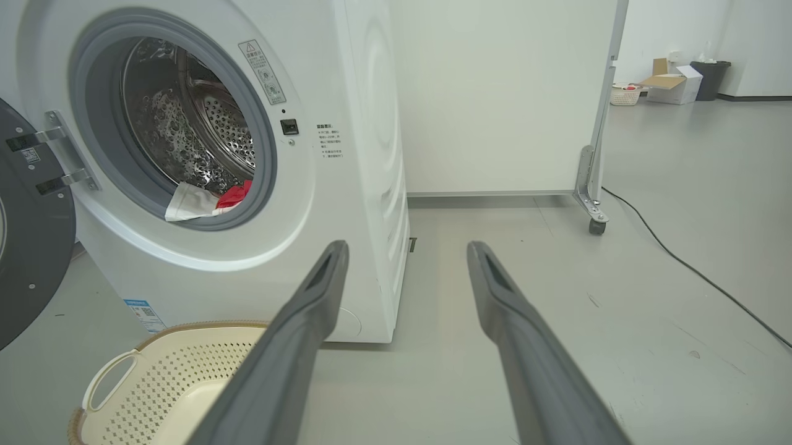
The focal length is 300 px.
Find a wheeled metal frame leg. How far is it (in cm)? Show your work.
Location: (581, 193)
Edges: (580, 156), (596, 234)
Size in the image = √((596 − 580)² + (234 − 156)²) = 80 px
True size ≈ 25.4 cm
Depth = focal length × true size / size in the image = 300 × 25.4 / 80 = 95.2 cm
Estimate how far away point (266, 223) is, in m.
0.52
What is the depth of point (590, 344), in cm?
60.7
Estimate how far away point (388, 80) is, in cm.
65.5
